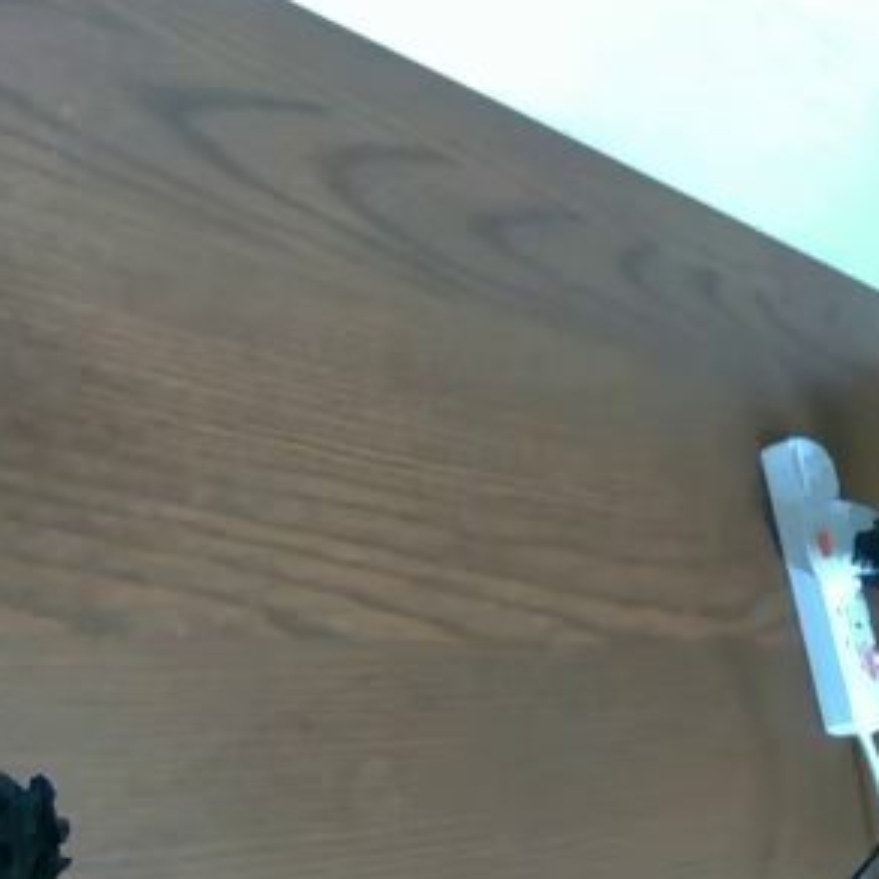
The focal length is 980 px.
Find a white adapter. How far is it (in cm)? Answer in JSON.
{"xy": [817, 519], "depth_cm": 67.7}
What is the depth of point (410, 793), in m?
0.424
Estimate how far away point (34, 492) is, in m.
0.355
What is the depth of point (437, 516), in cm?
48.6
